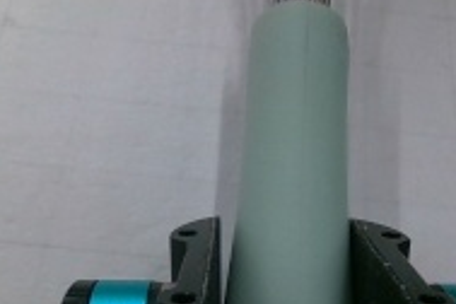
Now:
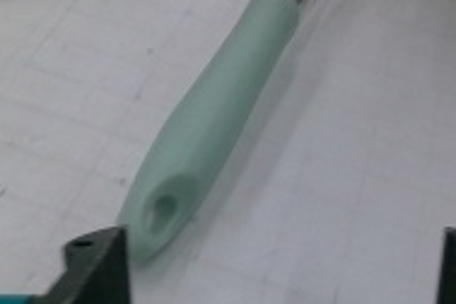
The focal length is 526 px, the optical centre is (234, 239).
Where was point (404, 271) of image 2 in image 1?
out of view
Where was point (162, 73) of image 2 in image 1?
out of view
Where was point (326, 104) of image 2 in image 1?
hidden
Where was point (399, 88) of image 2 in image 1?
[390, 87]
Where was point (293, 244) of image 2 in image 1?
out of view
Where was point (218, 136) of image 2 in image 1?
out of view
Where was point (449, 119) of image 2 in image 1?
out of view
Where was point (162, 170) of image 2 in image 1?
out of view
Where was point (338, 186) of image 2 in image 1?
out of view
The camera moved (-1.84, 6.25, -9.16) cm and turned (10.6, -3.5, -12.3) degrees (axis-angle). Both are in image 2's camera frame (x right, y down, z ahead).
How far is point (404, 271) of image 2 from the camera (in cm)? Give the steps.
Match in image 1: out of view, so can't triangulate
Estimated depth ≈ 18.2 cm
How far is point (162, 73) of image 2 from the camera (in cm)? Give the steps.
Match in image 1: out of view, so can't triangulate
Estimated depth ≈ 21.7 cm
